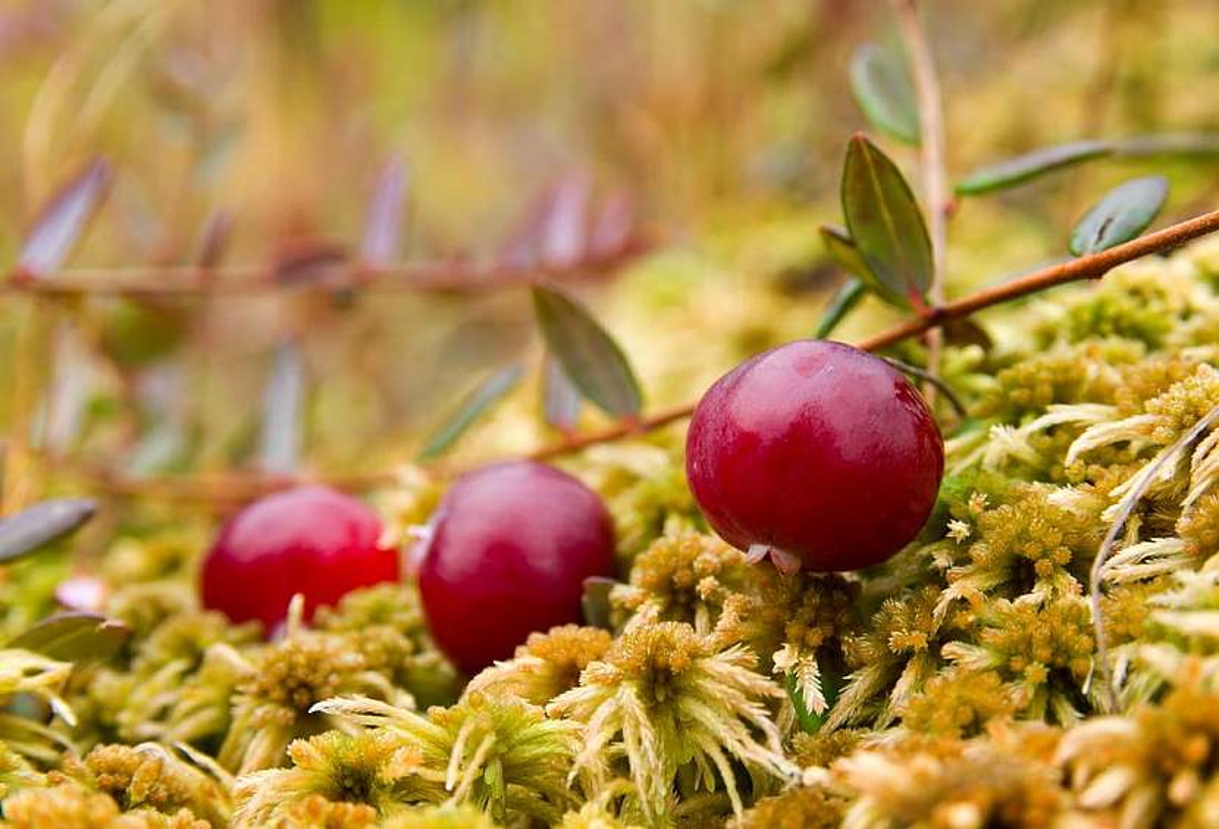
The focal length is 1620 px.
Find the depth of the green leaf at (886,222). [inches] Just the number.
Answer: 3.4
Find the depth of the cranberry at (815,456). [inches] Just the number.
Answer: 3.0
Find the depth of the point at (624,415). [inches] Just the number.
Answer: 3.9
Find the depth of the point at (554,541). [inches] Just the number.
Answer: 3.5
